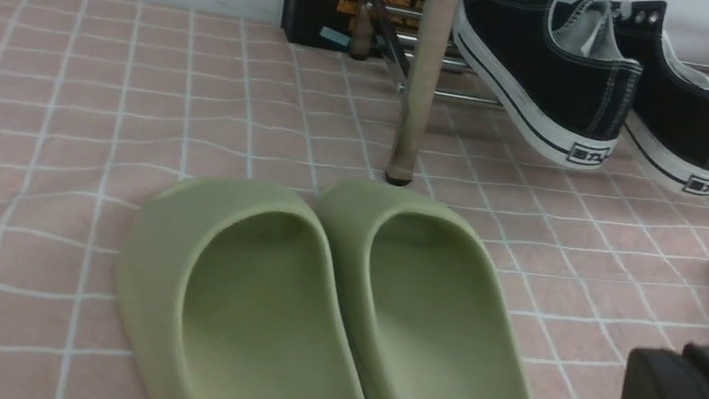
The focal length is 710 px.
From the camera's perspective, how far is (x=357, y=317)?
0.38m

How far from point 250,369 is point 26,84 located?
1.076 feet

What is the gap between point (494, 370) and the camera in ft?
1.29

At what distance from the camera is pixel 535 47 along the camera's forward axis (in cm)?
53.2

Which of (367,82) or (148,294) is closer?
(148,294)

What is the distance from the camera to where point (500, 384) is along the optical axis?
0.39 metres

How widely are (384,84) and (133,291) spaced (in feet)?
1.28

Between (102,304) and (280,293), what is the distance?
0.10m

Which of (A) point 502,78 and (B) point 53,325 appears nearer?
(B) point 53,325

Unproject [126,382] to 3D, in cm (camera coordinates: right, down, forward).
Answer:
(-11.6, 9.4, 37.0)

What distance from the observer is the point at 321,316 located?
388mm

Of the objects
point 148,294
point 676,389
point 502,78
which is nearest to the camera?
point 676,389

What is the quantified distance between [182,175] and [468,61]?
26.0 cm

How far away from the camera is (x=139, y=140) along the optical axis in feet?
1.77

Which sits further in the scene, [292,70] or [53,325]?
[292,70]

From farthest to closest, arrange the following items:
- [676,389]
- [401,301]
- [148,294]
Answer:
[401,301] → [148,294] → [676,389]

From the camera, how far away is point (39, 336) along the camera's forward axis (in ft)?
1.26

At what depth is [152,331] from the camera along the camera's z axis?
35.5cm

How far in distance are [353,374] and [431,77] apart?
24.0 cm

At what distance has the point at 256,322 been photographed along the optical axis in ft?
1.32

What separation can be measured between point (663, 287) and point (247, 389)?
337 millimetres

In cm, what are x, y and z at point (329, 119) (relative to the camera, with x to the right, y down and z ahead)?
(-2.2, -7.0, 62.8)

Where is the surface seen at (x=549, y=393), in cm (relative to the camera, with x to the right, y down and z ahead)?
(11.8, 11.7, 42.1)
